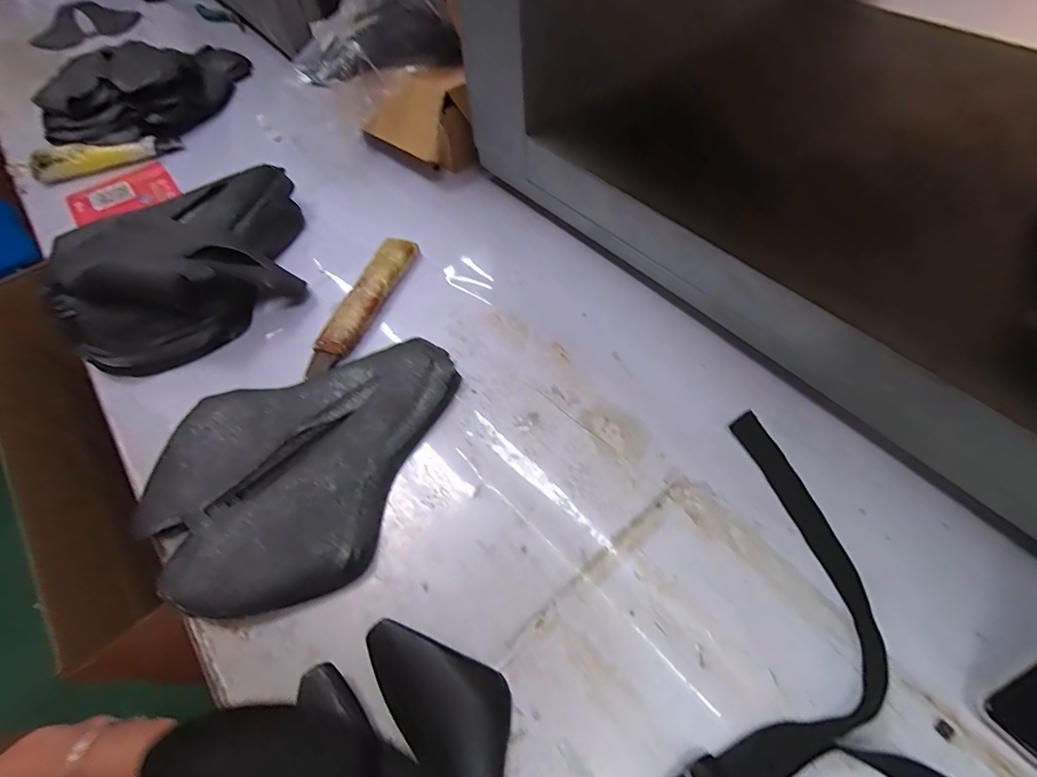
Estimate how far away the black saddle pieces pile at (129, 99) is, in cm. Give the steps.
Opposite edges: (33, 97), (249, 76)
Physical size ≈ 31.0 cm
Size in pixels = √((249 - 33)² + (97 - 76)²) = 217 px
Focal length ≈ 480 px
Depth = focal length × physical size / size in pixels = 480 × 31.0 / 217 = 68.6 cm
